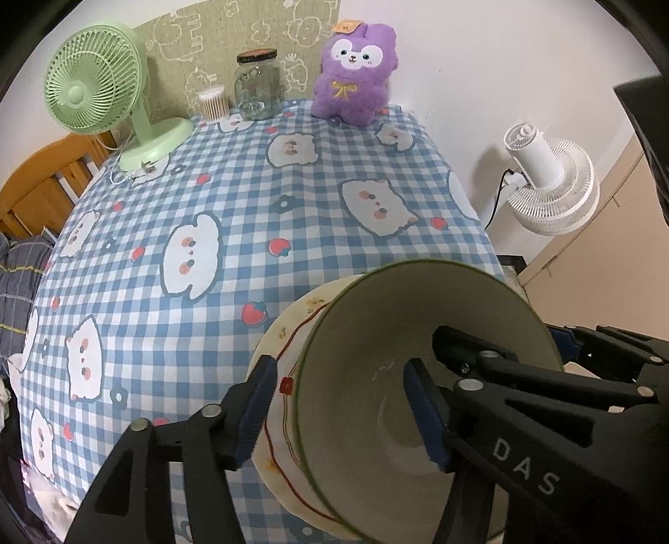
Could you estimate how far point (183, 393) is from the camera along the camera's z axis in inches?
7.32

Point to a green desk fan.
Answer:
(94,81)

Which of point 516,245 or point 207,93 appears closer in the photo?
point 207,93

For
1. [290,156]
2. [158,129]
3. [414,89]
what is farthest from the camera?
[414,89]

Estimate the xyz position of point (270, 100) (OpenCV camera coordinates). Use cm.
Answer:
(-12.0, -32.2, 40.1)

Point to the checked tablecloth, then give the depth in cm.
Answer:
[251, 209], 30.0 cm

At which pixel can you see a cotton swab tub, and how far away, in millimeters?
(213,102), 388 millimeters

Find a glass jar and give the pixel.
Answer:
[257,85]

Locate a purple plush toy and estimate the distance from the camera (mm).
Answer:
(357,69), 347 mm

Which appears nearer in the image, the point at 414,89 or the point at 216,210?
the point at 216,210

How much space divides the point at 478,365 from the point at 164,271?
29.9cm

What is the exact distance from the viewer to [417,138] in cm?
39.2

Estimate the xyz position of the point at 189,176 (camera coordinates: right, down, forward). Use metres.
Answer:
(-0.219, -0.149, 0.335)

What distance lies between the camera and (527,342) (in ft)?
0.33

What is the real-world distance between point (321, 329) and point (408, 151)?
383 millimetres

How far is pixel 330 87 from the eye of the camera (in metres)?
0.38

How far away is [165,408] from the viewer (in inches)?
6.91

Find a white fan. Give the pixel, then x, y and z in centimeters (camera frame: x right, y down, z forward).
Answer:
(548, 183), at (50.3, -22.4, 43.8)

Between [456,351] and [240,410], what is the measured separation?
0.09 m

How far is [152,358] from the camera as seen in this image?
0.650ft

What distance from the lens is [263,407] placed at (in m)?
0.09

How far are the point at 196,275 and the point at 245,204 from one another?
0.11 m

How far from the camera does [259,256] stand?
0.866 ft
